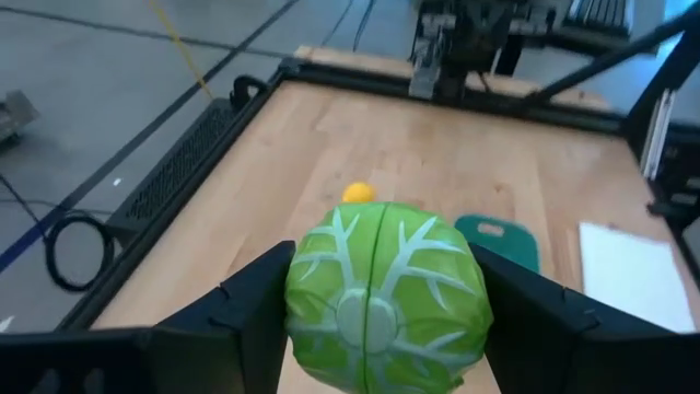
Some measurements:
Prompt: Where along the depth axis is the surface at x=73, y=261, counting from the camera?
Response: 119.6 centimeters

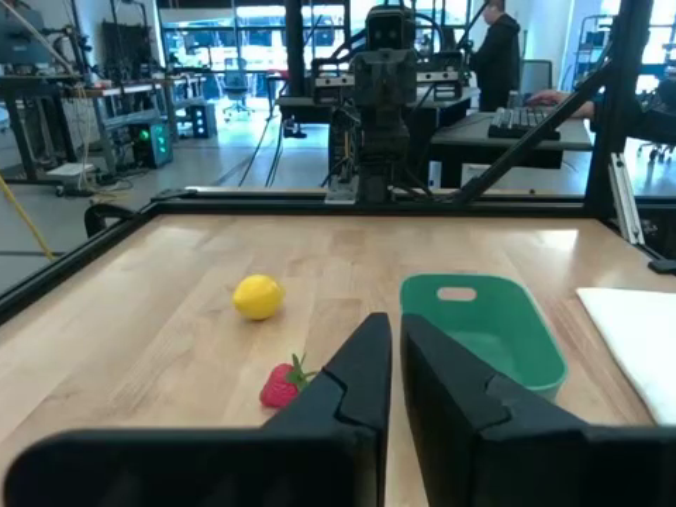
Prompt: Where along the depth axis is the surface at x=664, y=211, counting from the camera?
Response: 70.1 centimeters

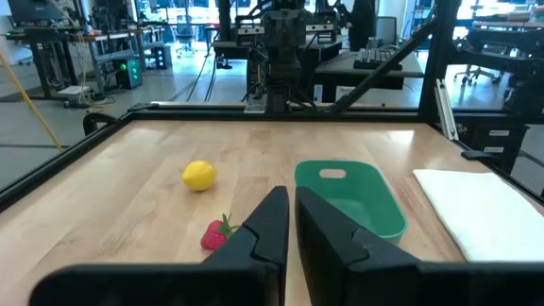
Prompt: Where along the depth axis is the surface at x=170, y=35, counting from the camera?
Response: 465.1 centimeters

